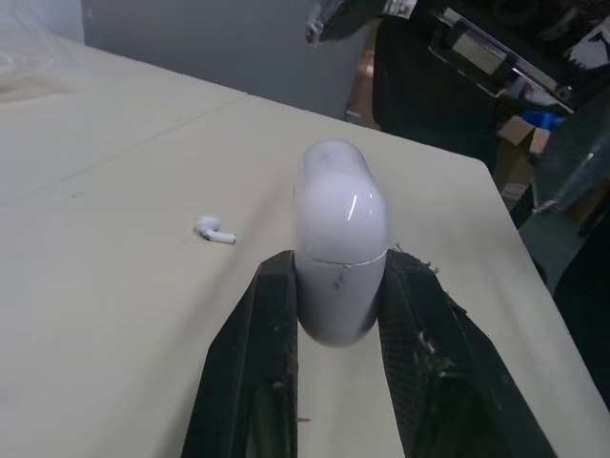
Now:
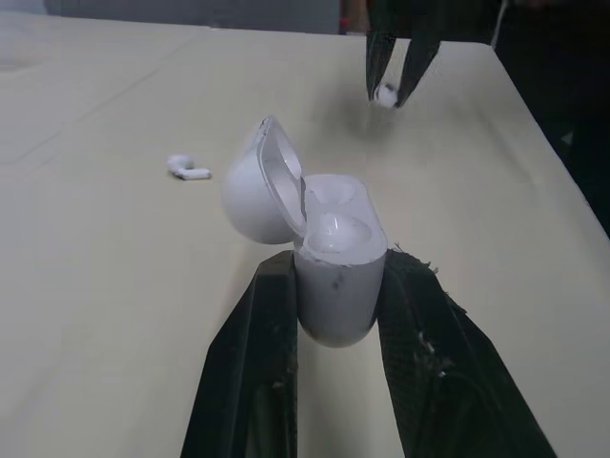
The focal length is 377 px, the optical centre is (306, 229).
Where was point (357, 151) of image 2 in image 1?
hidden
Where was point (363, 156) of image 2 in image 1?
hidden
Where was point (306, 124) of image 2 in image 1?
hidden
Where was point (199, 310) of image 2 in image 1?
hidden
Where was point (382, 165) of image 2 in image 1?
hidden
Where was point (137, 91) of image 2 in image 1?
[169, 145]
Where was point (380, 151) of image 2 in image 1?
hidden
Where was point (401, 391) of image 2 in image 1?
on the gripper
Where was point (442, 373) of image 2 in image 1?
on the gripper
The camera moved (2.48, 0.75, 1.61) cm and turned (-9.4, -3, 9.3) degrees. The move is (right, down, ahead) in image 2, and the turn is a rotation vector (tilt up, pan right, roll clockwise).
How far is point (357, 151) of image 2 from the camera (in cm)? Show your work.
Match in image 1: hidden, so can't triangulate
Estimated depth ≈ 28.5 cm
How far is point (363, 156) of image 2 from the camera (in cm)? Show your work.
Match in image 1: hidden, so can't triangulate
Estimated depth ≈ 27.9 cm
